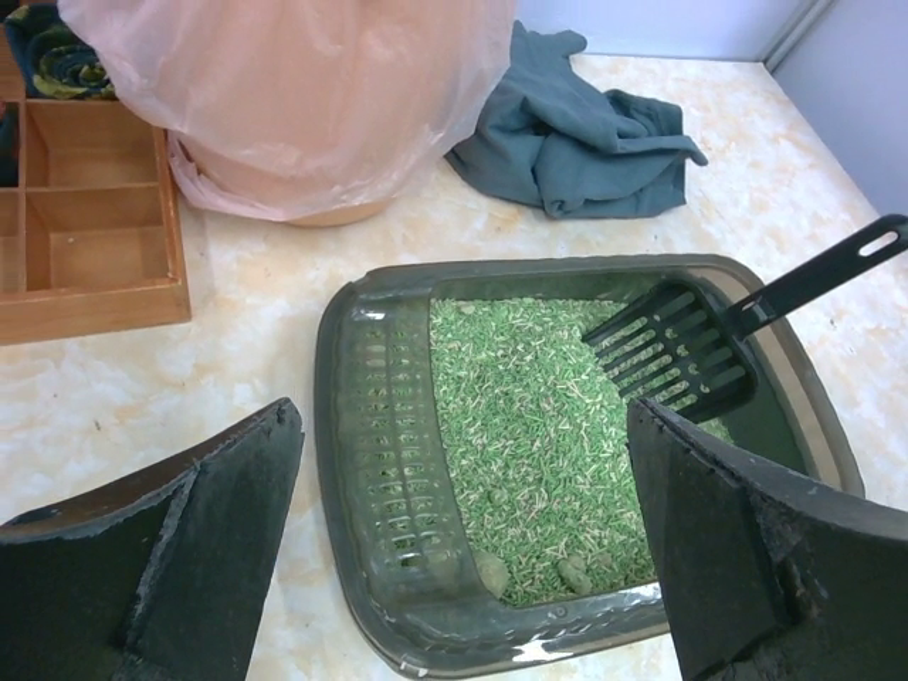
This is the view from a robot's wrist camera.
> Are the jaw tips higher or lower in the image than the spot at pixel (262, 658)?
Higher
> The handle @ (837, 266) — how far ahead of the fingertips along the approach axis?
Around 162 mm
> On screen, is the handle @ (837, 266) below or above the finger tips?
Above
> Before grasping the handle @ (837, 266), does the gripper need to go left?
No
